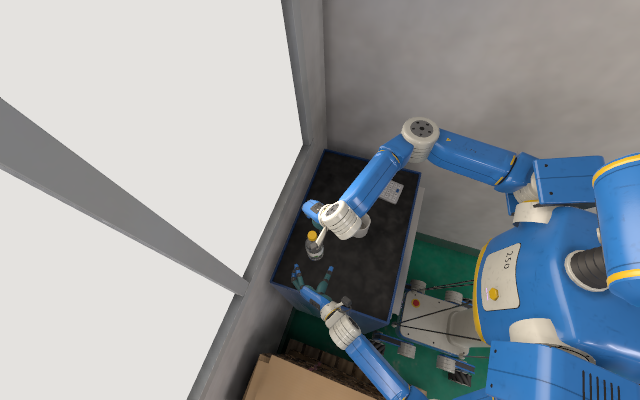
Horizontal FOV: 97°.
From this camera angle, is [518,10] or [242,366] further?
[242,366]

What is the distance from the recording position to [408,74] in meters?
0.96

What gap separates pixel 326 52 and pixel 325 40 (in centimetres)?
4.3

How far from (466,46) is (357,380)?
151.4cm

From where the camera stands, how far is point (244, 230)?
0.75 meters

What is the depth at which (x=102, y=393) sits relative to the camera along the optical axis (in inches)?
16.53

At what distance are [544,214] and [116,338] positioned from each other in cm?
85.1

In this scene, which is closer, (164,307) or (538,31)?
(164,307)

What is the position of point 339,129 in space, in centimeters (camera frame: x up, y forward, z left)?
(32.5, 131.1, -9.0)

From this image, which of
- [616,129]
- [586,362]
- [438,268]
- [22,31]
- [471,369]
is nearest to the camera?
[22,31]

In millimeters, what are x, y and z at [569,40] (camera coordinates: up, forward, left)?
(407, 725, -636)

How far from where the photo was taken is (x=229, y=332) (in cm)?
76.4

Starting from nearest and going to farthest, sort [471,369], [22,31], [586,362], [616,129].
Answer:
[22,31] < [586,362] < [616,129] < [471,369]

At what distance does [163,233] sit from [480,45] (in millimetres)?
924

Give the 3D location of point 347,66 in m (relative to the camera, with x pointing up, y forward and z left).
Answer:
(0.473, 1.007, -0.097)

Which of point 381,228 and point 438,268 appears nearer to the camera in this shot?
point 381,228

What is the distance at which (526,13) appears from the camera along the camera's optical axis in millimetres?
706

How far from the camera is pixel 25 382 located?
307mm

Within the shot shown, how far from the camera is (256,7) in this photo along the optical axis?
526 mm

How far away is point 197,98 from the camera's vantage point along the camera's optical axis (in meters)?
0.44

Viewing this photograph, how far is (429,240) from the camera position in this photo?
6.574 feet

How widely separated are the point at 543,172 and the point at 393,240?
0.59 m

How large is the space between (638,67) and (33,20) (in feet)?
3.85
